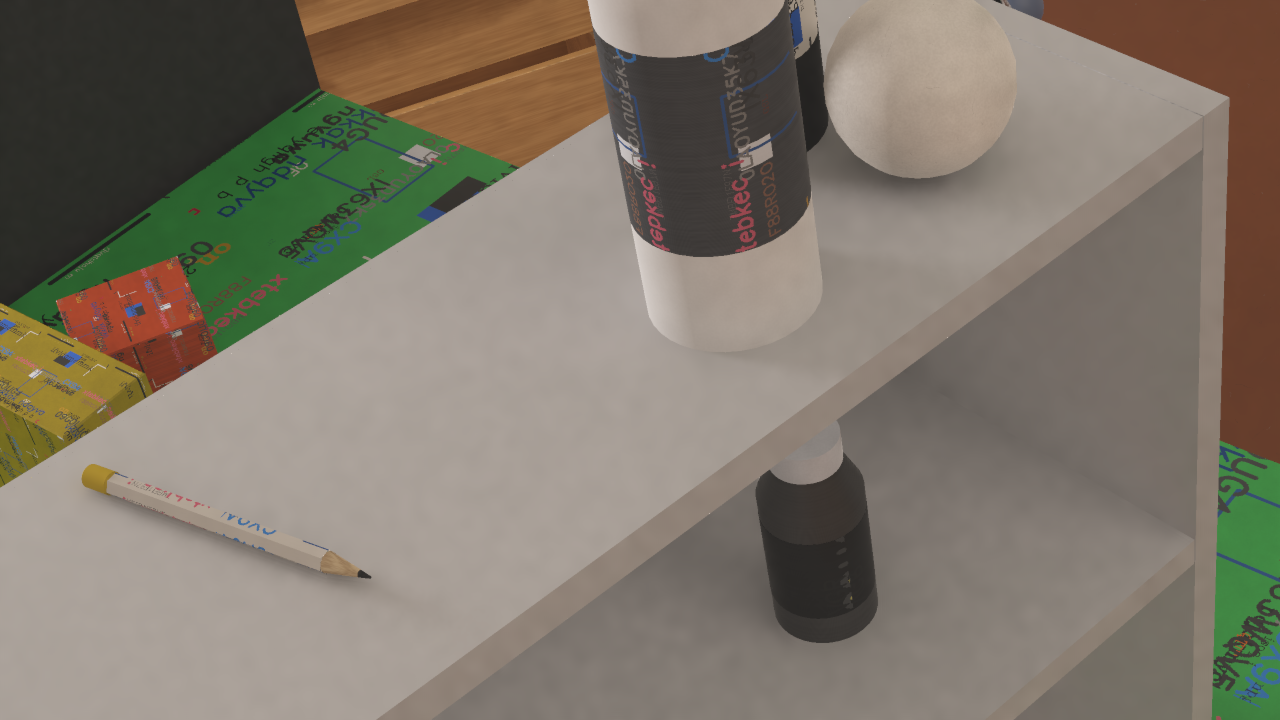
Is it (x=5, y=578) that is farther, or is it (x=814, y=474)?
(x=814, y=474)

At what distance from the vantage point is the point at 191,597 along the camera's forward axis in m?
0.66

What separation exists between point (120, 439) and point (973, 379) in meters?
0.41

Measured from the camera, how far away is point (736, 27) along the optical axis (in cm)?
63.4

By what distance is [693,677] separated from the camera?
2.922 ft

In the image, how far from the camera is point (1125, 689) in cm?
101.1

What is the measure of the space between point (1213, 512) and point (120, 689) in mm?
478

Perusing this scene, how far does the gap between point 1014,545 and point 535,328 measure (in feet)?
0.93

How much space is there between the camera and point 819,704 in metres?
0.87

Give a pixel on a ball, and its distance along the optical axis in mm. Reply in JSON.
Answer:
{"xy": [920, 85], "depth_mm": 720}

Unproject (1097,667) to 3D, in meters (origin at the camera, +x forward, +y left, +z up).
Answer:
(1.020, -0.216, -0.145)

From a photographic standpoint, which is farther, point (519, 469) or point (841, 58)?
point (841, 58)

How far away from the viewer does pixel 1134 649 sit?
987 millimetres

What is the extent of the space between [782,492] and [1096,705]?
0.27 meters

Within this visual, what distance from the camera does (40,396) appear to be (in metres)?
1.04

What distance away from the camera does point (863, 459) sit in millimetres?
973

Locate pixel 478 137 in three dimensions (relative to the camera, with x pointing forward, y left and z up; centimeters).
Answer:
(268.2, 20.0, 27.6)

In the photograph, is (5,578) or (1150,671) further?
(1150,671)
